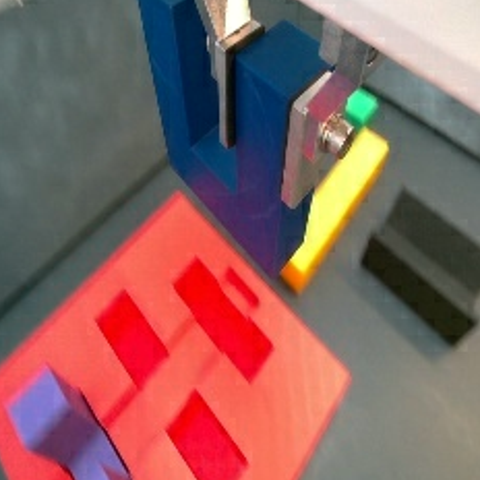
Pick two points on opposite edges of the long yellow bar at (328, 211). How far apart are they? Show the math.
Actual span: about 20.2 cm
Endpoints: (284, 278), (377, 137)
Span in pixels = sqrt((377 - 284)^2 + (278 - 137)^2) = 169 px
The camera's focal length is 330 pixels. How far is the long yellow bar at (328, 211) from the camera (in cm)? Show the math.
Distance = focal length * actual span / span in pixels = 330 * 20.2 / 169 = 39.4 cm
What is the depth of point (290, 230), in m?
0.185
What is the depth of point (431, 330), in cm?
35.6
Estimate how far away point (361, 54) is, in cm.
10.1
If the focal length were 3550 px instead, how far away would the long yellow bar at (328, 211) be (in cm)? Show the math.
Distance = focal length * actual span / span in pixels = 3550 * 20.2 / 169 = 424.3 cm
